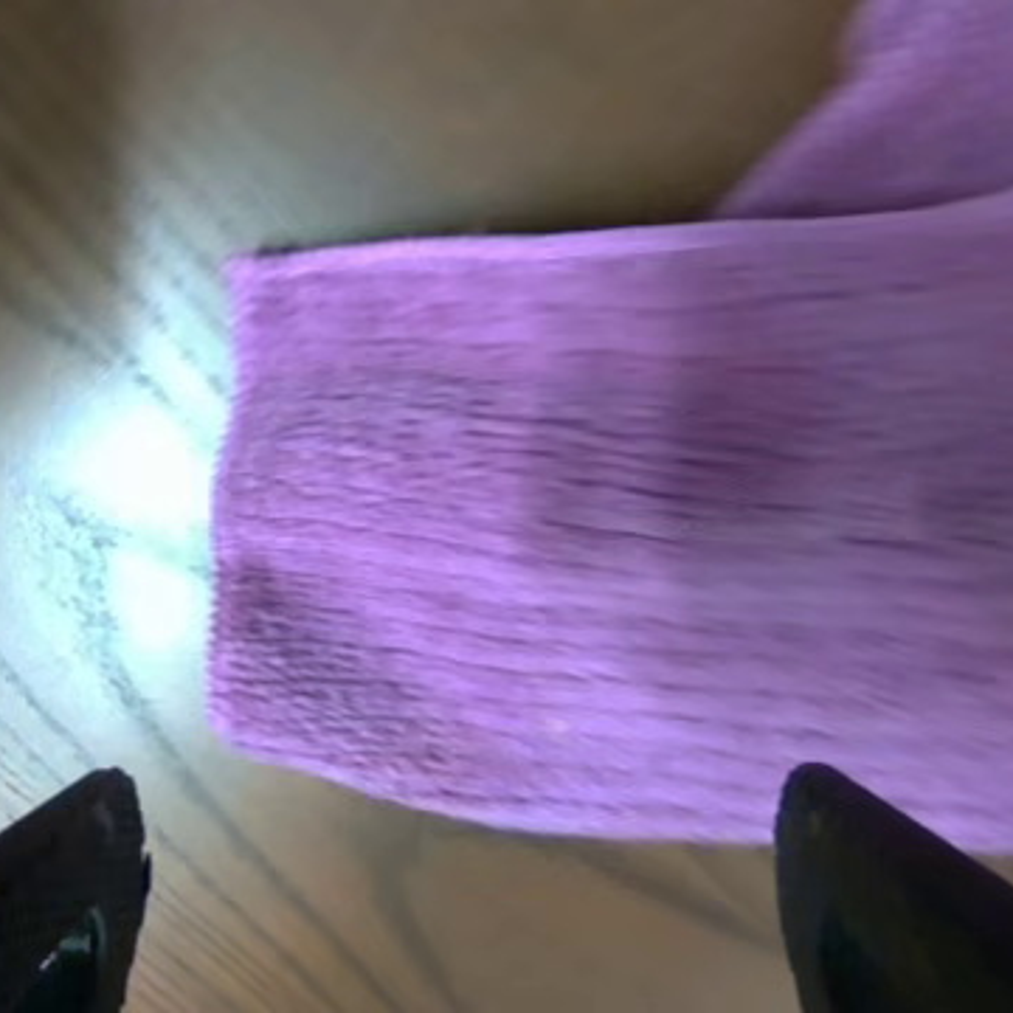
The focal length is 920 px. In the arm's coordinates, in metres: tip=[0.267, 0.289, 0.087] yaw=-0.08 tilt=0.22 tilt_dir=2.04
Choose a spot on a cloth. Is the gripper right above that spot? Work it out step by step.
Cloth: at (845, 479)
Where the gripper would land: (502, 570)
Offset right in the picture ≈ 0.066 m
Offset up in the picture ≈ 0.019 m
Picture right, in the arm's axes = (cos(yaw), sin(yaw)) = (cos(-0.08), sin(-0.08)) = (0.997, -0.080)
Picture up, in the arm's axes = (-sin(yaw), cos(yaw)) = (0.080, 0.997)
Move = offset right × picture right + offset up × picture up = 0.066 × (0.997, -0.080) + 0.019 × (0.080, 0.997) = (0.067, 0.014) m
New position = tip + move = (0.267, 0.289) + (0.067, 0.014) = (0.334, 0.303) m
Length of the move = √(0.067² + 0.014²) = 0.068 m
Lined up (within 0.02 m)? 0.068 ≥ 0.02, so no
